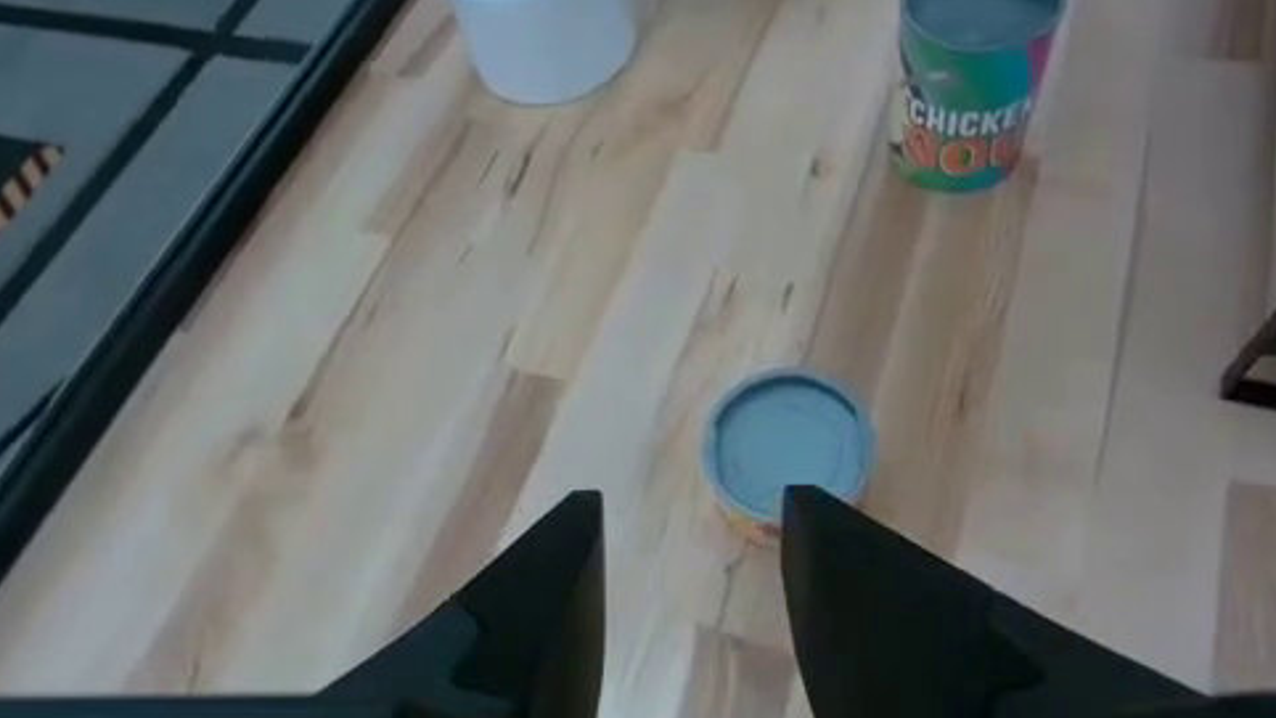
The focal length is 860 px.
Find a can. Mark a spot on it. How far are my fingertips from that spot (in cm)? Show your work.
Where the fingertips would meet: at (691, 527), depth ≈ 11.0 cm
Can: at (983, 1), depth ≈ 36.0 cm
Ahead = object depth − fingertip depth = 36.0 − 11.0 = 25.0 cm
Right of the fingertips ≈ 14.7 cm
Down from the fingertips ≈ -17.8 cm
Distance = √(ahead² + right² + down²) = √(25.0² + 14.7² + (-17.8)²) = 34.0 cm
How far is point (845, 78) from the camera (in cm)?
46.1
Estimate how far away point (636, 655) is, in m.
0.330
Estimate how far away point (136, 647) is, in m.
0.373
